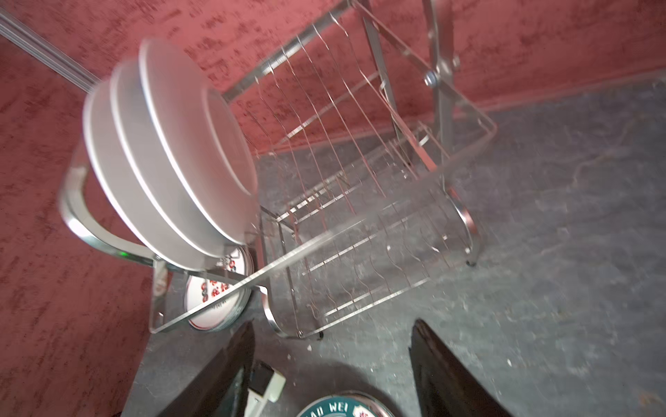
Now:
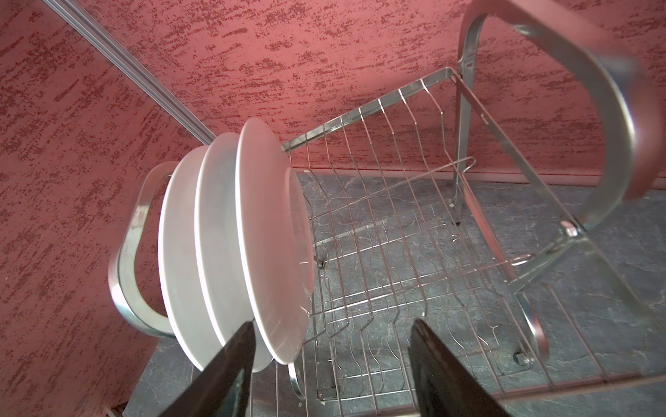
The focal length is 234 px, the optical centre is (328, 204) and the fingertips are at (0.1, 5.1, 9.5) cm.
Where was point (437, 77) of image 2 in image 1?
[342, 7]
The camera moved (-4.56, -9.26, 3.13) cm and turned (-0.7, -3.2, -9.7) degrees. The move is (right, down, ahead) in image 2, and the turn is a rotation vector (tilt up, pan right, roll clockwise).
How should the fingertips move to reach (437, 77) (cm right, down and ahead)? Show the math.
Match in image 1: (342, 7)
Lens distortion: small, but non-square pixels can throw off triangulation
Estimated depth ≈ 24.5 cm
Right of the camera ≈ 11.4 cm
Down from the camera ≈ -12.4 cm
Offset = (right, down, depth) − fingertips = (11.4, -12.4, 24.5) − (0.1, 5.1, 9.5) = (11.3, -17.5, 15.0) cm
Between the fingers? no
